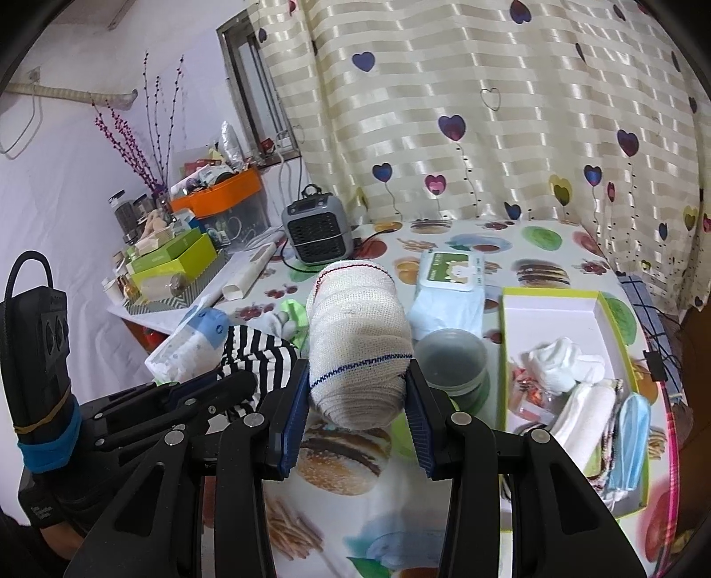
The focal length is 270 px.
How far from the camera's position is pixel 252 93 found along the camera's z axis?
0.656 metres

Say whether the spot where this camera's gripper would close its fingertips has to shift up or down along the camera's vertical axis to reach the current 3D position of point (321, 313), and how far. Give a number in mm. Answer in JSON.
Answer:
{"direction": "up", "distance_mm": 30}

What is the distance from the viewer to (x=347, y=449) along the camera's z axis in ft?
0.779

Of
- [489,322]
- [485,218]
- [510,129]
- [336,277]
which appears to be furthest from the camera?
[485,218]

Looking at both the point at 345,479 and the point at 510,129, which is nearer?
the point at 345,479

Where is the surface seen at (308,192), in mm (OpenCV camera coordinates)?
(-90, -210, 510)

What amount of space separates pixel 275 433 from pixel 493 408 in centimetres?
23.5

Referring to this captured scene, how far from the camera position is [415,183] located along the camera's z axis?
1.898 ft

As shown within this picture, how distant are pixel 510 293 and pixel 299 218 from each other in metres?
0.366

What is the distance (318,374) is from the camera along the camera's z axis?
0.102 metres

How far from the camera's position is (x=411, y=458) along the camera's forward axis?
21.0 cm

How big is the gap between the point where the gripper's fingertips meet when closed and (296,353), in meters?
0.060

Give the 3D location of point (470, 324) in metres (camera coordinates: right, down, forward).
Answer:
(0.124, 0.028, 0.271)

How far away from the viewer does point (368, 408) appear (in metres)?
0.100

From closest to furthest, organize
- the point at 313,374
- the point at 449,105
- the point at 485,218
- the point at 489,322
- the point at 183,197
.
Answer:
the point at 313,374
the point at 489,322
the point at 449,105
the point at 485,218
the point at 183,197

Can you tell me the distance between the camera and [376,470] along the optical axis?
214 mm

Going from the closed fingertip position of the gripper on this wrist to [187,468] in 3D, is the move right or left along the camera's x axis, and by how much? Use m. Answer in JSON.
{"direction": "left", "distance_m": 0.048}

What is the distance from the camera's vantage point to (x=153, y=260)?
0.586m

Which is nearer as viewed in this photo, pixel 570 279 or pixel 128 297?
pixel 570 279

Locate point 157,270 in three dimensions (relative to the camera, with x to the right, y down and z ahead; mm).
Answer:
(-522, -73, 590)

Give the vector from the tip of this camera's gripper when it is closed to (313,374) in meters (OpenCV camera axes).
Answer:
(-0.017, -0.006, -0.024)

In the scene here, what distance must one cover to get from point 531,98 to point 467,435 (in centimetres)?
63.5

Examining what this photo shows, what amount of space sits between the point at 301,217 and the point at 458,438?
45.8cm

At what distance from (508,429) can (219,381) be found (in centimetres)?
22.8

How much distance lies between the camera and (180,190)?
2.159ft

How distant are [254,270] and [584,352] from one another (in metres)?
0.596

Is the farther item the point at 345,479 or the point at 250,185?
the point at 250,185
